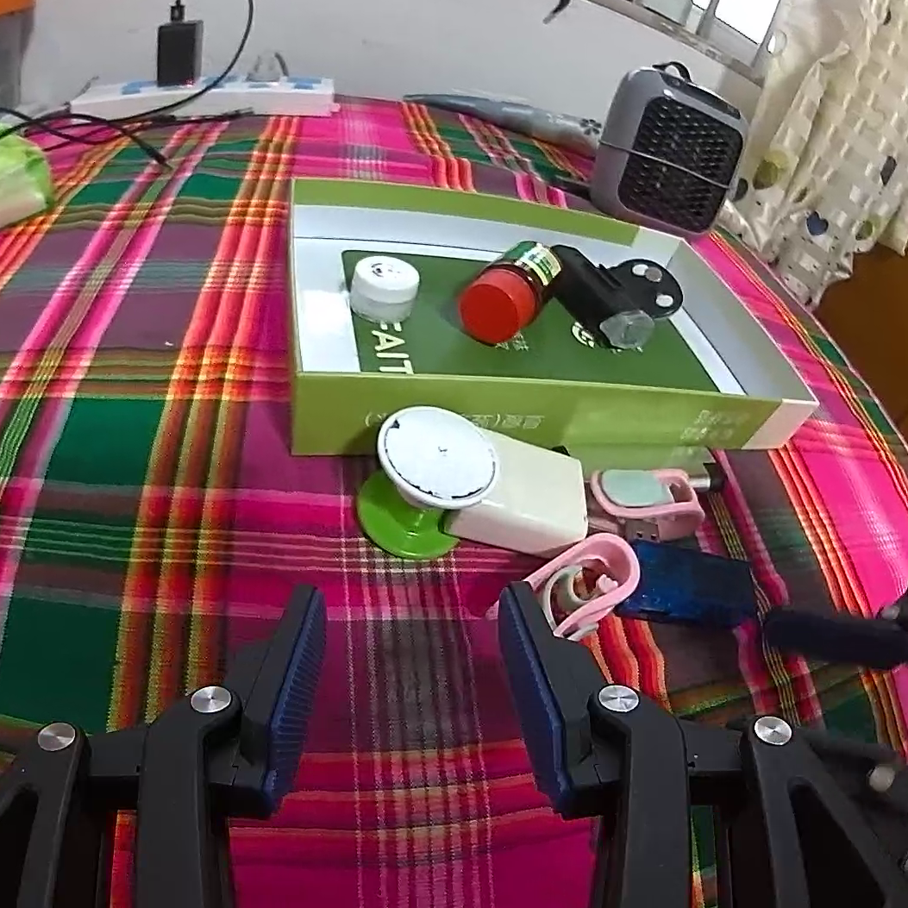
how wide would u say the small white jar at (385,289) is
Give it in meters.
0.027 meters
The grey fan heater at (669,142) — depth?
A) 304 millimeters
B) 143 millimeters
A)
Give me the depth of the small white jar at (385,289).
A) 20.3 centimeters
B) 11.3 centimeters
A)
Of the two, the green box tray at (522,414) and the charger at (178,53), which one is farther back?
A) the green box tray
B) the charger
B)
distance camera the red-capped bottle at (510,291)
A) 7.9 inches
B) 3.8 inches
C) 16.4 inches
A)
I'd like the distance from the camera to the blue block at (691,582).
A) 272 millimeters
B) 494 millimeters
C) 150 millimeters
C)
